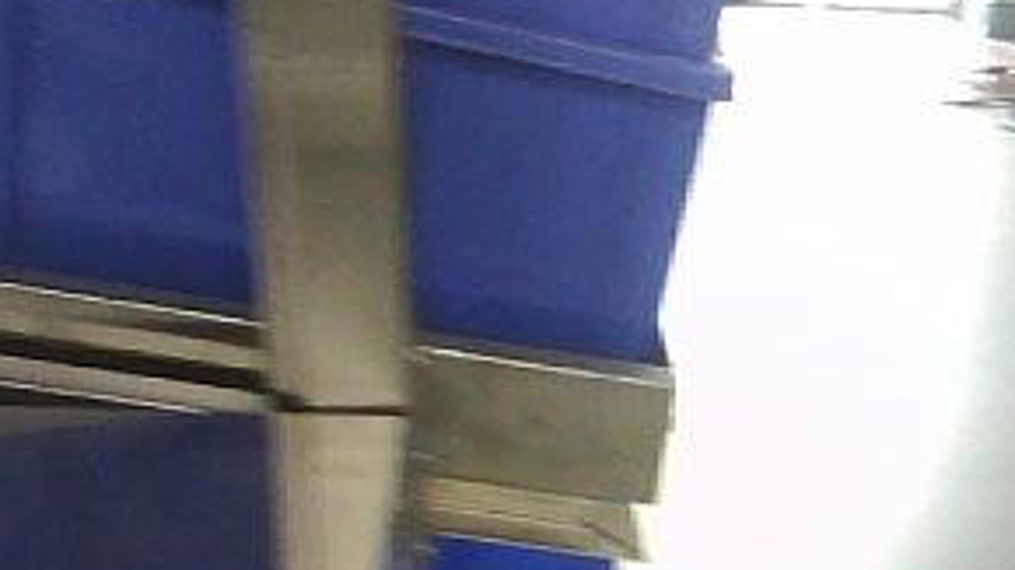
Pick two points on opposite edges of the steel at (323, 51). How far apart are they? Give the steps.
Real size ≈ 6.5 cm
Opposite edges: (242, 57), (396, 46)
Apparent size = √((396 − 242)² + (57 − 46)²) = 154 px
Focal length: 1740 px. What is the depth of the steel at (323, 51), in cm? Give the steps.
Distance from the camera = focal length × real size / apparent size = 1740 × 6.5 / 154 = 73.4 cm
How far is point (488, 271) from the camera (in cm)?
88.5
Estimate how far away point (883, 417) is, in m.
3.012
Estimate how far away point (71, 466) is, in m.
0.735
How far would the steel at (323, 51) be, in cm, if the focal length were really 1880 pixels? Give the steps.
Distance from the camera = focal length × real size / apparent size = 1880 × 6.5 / 154 = 79.4 cm
